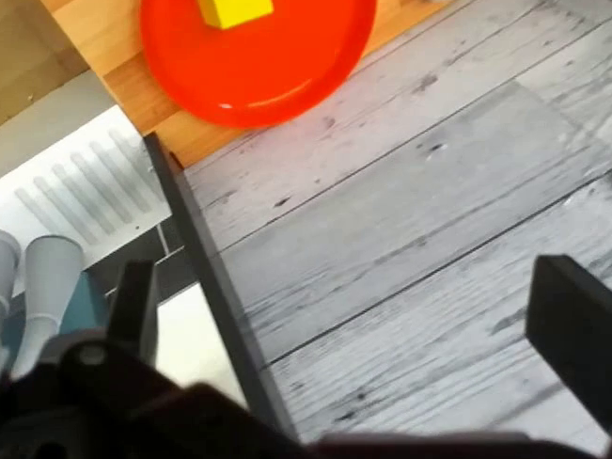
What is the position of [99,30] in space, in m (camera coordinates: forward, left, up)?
(0.491, 0.152, 0.147)

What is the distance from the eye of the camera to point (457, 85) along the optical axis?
0.504 metres

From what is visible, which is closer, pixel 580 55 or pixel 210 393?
pixel 210 393

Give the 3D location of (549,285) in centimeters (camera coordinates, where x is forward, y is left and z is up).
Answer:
(16.1, -5.3, -1.2)

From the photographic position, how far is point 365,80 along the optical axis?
0.551m

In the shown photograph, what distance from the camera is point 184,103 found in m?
0.524

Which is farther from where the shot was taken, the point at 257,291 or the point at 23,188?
the point at 23,188

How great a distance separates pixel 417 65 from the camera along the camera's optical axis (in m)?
0.537

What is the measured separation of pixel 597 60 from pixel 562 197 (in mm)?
116

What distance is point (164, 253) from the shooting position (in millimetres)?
576

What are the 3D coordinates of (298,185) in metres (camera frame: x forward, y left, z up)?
(0.497, 0.006, 0.032)

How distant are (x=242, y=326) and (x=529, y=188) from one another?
0.185m

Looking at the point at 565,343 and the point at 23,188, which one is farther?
the point at 23,188

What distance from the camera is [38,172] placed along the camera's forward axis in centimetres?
53.9

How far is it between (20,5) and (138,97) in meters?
0.137

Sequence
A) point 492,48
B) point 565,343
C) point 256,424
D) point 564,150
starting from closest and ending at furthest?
point 256,424, point 565,343, point 564,150, point 492,48

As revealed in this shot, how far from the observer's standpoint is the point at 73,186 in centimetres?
56.1

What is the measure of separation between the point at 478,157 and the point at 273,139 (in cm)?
16.9

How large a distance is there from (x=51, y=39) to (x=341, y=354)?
38.6 cm

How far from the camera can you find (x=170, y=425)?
0.088 metres

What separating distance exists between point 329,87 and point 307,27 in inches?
1.92

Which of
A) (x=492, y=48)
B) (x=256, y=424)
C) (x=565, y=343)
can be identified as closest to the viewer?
(x=256, y=424)

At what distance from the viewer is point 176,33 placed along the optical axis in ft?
1.643
